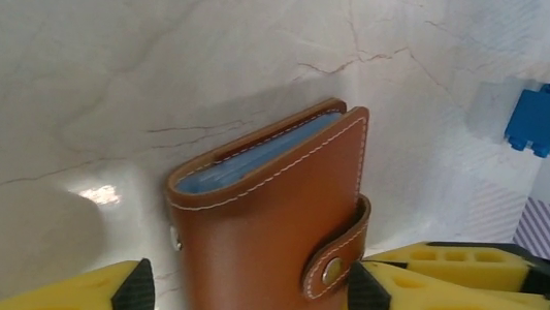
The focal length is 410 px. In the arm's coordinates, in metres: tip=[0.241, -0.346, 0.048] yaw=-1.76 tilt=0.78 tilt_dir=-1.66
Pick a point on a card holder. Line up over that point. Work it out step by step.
Card holder: pixel (269, 231)
Where the gripper would land: (215, 256)
Offset right in the image ≈ 0.018 m
Offset up in the image ≈ -0.001 m
Image right, in the arm's axes = (cos(yaw), sin(yaw)) = (cos(-1.76), sin(-1.76)) = (-0.188, -0.982)
Image up, in the arm's axes = (-sin(yaw), cos(yaw)) = (0.982, -0.188)
Move = offset right × image right + offset up × image up = 0.018 × (-0.188, -0.982) + (-0.001) × (0.982, -0.188) = (-0.004, -0.017) m
Goal = tip + move = (0.241, -0.346) + (-0.004, -0.017) = (0.237, -0.363) m
Distance to move = √((-0.004)² + (-0.017)²) = 0.017 m
Lined up before the move (within 0.02 m)? 0.017 < 0.02, so yes
